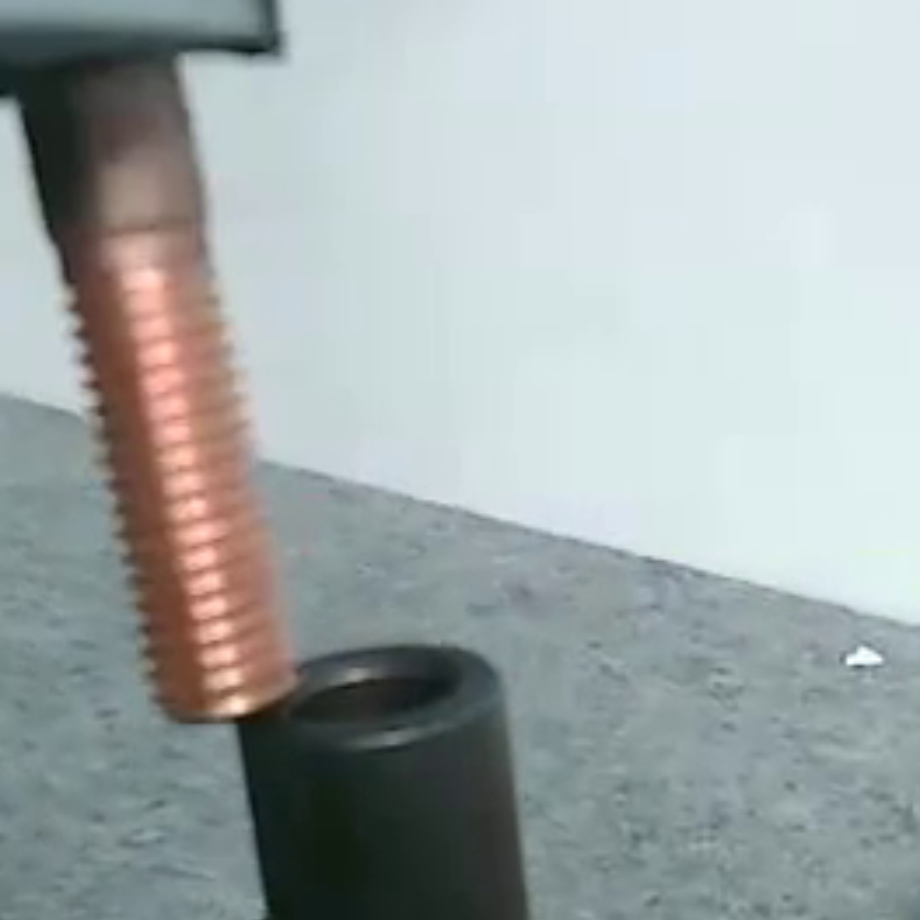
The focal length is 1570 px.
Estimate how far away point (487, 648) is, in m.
0.458
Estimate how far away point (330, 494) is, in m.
0.557
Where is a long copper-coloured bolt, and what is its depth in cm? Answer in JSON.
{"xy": [106, 134], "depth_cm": 10.1}
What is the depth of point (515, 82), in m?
0.477
